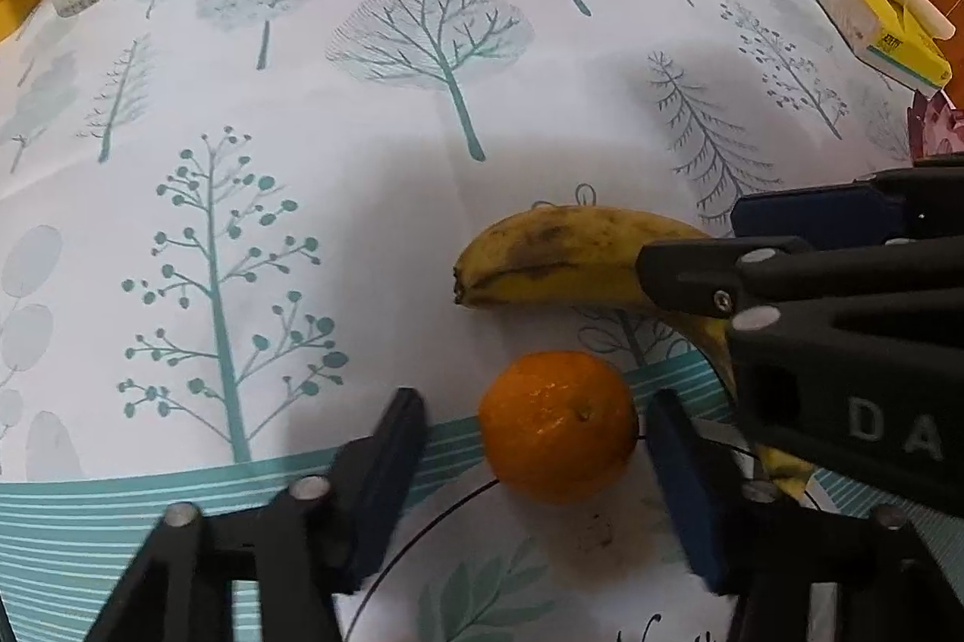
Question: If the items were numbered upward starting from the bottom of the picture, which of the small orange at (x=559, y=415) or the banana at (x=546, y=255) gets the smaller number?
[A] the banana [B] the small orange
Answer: [B]

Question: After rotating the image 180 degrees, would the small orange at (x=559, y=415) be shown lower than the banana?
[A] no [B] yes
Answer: [A]

